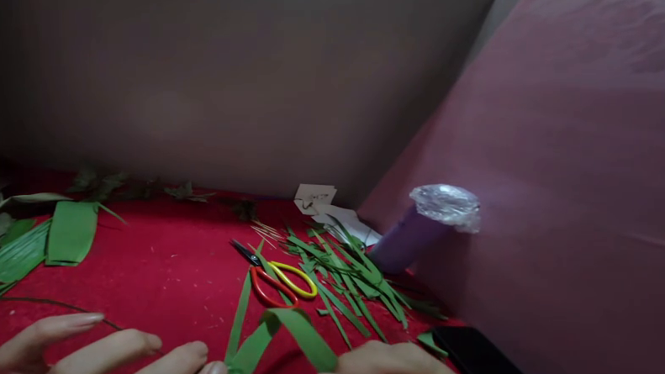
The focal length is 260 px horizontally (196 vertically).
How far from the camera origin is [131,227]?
1.159 feet

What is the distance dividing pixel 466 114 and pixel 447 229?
26.3 cm

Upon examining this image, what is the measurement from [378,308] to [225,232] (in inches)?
10.88

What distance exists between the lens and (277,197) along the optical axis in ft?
2.13

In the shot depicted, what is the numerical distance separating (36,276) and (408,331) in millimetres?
493

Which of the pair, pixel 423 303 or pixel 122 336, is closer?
pixel 122 336

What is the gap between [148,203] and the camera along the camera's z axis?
42.3 centimetres

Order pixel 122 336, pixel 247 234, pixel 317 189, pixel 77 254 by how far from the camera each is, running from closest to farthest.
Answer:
pixel 122 336 → pixel 77 254 → pixel 247 234 → pixel 317 189

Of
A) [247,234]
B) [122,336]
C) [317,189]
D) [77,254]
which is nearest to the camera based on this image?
[122,336]

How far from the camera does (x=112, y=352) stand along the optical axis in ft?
0.30

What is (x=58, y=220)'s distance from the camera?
28.7 centimetres

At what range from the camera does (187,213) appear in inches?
17.63

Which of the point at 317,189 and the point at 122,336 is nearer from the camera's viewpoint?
the point at 122,336

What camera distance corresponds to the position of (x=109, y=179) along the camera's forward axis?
41.6 centimetres

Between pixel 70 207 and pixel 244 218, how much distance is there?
31.3cm

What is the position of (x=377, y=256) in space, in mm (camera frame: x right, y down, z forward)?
(74, 171, 554)

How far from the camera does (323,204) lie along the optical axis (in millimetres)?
723

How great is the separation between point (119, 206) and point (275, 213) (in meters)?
0.32

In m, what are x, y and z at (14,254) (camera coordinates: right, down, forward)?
(-0.389, 0.119, 0.224)

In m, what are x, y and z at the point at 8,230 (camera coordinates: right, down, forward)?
(-0.438, 0.085, 0.243)

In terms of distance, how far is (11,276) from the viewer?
20.4cm

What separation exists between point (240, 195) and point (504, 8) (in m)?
0.63

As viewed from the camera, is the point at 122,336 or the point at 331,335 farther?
the point at 331,335
